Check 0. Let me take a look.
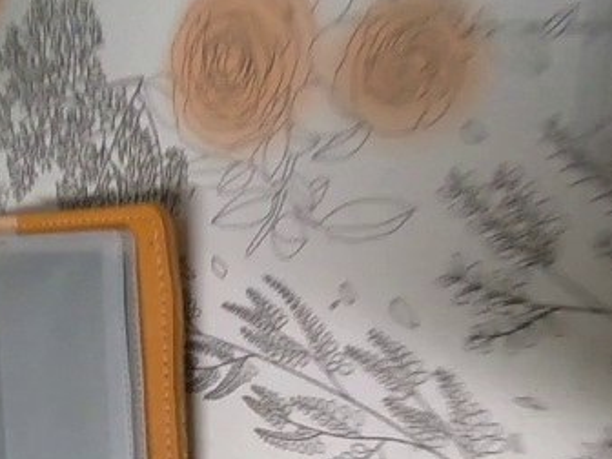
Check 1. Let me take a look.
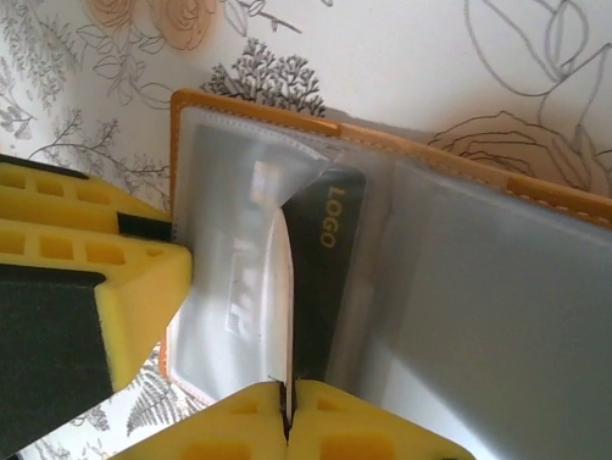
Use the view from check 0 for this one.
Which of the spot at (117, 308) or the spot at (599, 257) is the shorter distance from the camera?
The spot at (599, 257)
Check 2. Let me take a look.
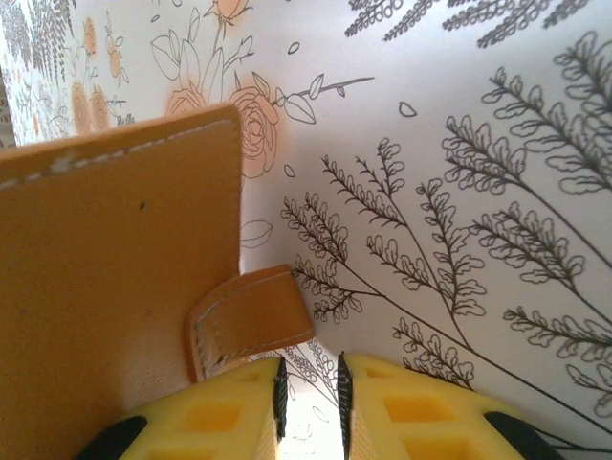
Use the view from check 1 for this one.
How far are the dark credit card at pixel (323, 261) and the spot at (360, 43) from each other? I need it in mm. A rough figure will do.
52mm
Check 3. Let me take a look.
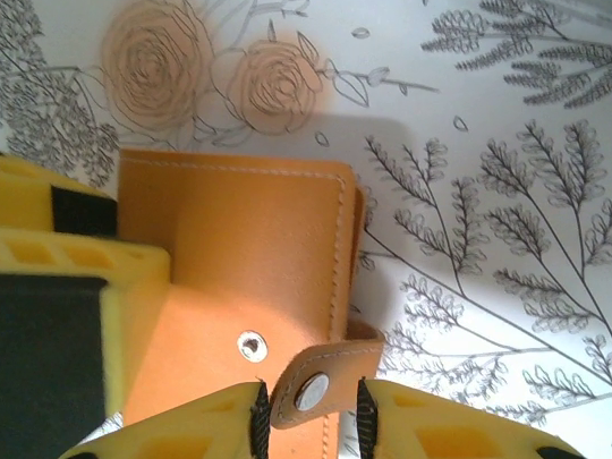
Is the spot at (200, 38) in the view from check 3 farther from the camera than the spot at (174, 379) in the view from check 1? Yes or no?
No
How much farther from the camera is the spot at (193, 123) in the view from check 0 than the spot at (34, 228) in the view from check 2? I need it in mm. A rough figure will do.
124mm
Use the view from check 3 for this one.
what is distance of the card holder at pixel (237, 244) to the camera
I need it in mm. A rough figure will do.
119mm
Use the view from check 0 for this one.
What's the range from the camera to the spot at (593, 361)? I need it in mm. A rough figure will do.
123mm
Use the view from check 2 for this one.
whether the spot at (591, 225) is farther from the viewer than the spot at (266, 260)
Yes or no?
No
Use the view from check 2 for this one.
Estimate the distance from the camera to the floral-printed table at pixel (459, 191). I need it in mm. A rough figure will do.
67mm
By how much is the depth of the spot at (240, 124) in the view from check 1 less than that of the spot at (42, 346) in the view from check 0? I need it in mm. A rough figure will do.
62mm
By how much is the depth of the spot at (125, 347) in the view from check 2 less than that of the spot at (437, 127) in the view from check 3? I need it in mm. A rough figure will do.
49mm
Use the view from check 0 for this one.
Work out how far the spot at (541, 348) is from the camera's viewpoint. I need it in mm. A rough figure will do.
127mm
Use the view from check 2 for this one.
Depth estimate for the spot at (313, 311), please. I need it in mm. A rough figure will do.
103mm
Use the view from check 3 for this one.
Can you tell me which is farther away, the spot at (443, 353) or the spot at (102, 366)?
The spot at (443, 353)
